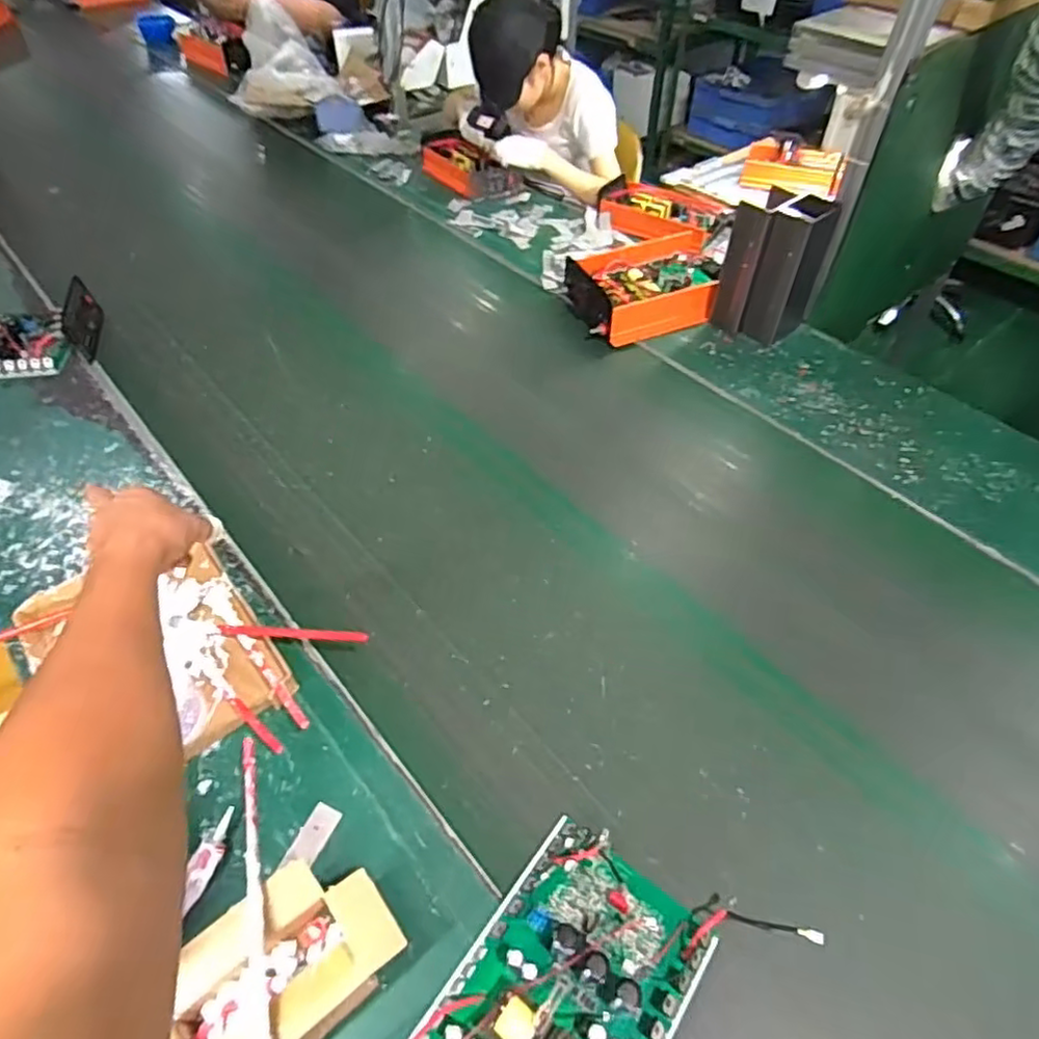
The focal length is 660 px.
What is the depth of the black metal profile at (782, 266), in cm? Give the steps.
Edges: (806, 195), (761, 345)
Physical span ≈ 28.1 cm
Span in pixels = √((806 - 761)² + (345 - 195)²) = 157 px
Distance from the camera = focal length × physical span / span in pixels = 660 × 28.1 / 157 = 118.1 cm
